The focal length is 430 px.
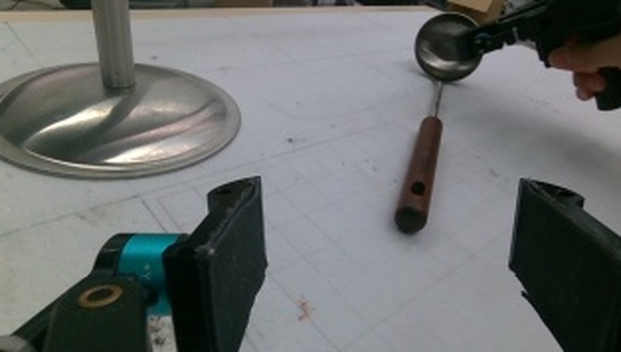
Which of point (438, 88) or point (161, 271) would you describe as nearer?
point (161, 271)

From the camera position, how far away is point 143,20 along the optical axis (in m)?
0.433

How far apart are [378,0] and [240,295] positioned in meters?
3.314

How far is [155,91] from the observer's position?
11.56 inches

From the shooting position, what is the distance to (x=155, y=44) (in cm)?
39.0

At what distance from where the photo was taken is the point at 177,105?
0.289 meters

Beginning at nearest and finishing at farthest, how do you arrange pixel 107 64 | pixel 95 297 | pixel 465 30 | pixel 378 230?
pixel 95 297
pixel 378 230
pixel 107 64
pixel 465 30

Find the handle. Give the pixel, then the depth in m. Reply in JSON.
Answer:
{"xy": [422, 173], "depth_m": 0.252}

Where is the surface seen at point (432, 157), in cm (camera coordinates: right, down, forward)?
(7.9, -1.2, 27.3)

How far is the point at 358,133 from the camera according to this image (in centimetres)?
31.8

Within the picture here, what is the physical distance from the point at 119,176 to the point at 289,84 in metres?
0.174

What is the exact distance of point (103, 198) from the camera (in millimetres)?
221

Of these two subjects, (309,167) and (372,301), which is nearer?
(372,301)

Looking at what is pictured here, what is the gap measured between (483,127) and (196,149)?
0.791 ft

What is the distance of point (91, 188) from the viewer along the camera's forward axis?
22.6cm

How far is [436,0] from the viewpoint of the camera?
11.151 ft

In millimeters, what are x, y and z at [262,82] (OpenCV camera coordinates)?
(-39, -78, 363)

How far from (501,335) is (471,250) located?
54 millimetres
